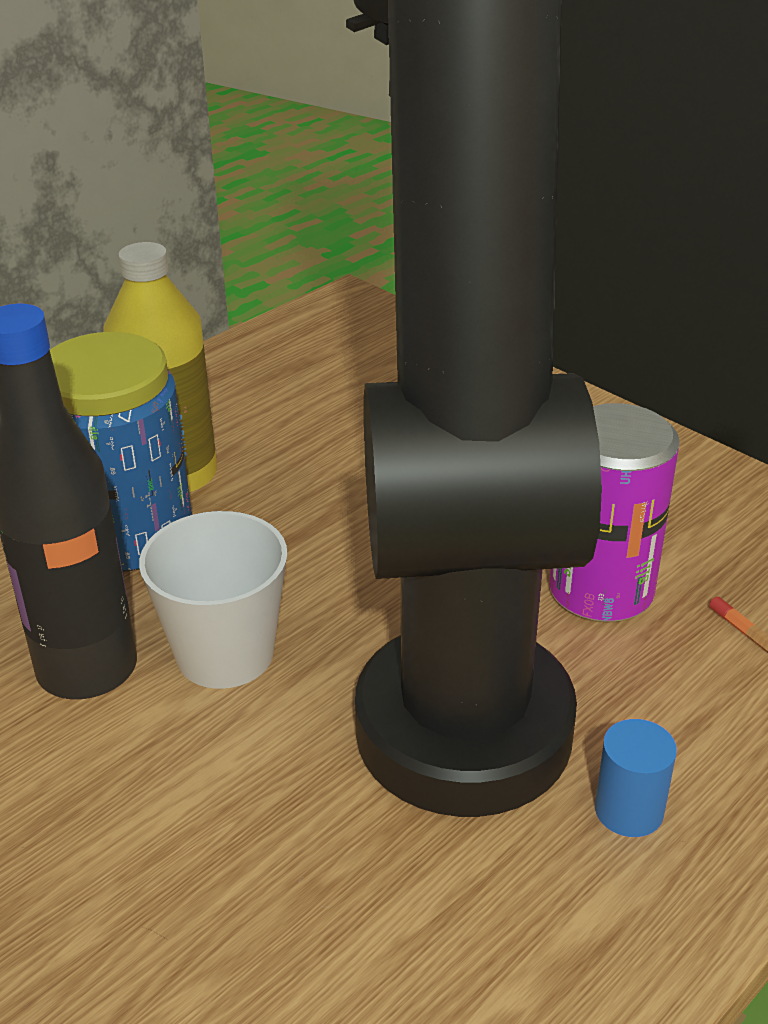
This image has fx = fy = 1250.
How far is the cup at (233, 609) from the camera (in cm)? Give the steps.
Real size ≈ 10.1 cm
Edge pixels: (195, 514), (259, 674)
Size in the image = sqrt((259 - 195)^2 + (674 - 514)^2) = 172 px
Depth = focal length * real size / size in the image = 1250 * 10.1 / 172 = 73.4 cm
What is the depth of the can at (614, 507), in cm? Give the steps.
Real size ≈ 13.2 cm
Edge pixels: (596, 620), (632, 405)
Size in the image = sqrt((632 - 596)^2 + (620 - 405)^2) = 218 px
Depth = focal length * real size / size in the image = 1250 * 13.2 / 218 = 75.7 cm
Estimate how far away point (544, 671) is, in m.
0.685
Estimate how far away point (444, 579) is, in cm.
58.4
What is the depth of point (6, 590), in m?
0.796
